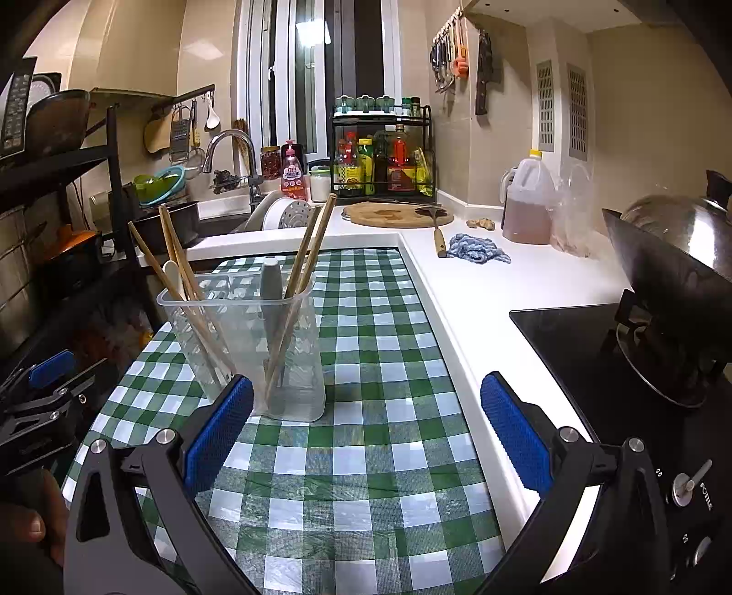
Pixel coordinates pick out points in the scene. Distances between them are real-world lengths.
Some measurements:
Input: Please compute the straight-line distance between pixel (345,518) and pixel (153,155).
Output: 162.2 centimetres.
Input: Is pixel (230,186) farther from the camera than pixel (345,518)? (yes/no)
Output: Yes.
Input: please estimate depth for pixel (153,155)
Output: 98.4 centimetres.
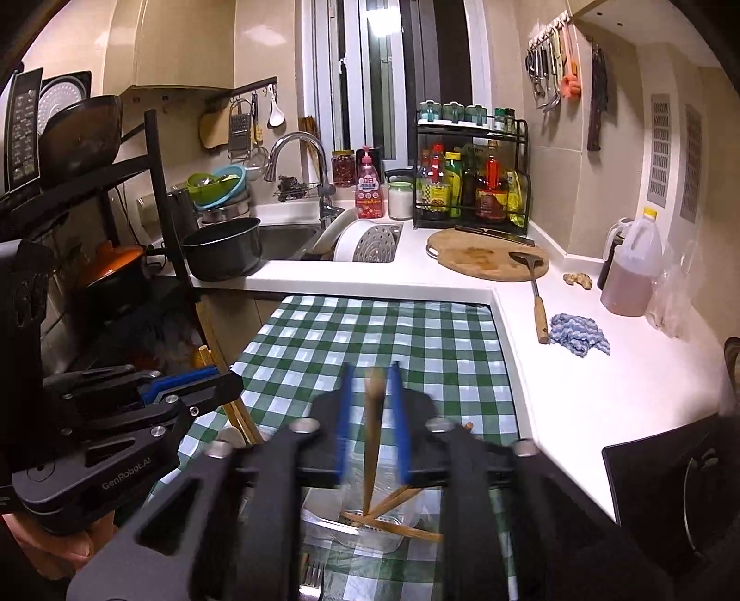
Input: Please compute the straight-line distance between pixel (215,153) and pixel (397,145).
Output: 84.6 centimetres.
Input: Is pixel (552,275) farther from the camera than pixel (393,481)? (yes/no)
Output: Yes.
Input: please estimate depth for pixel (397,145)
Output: 104.0 centimetres.
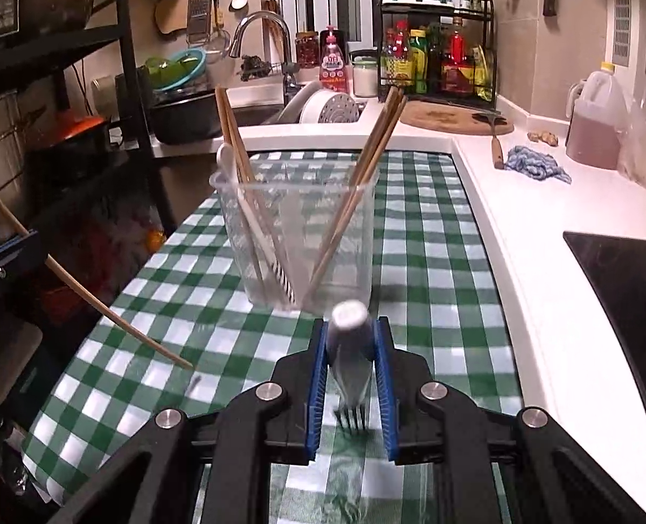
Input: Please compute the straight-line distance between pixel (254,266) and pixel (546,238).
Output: 34.4 centimetres.
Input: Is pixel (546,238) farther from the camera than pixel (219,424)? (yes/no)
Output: Yes.
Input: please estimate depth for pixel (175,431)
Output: 6.6 centimetres.
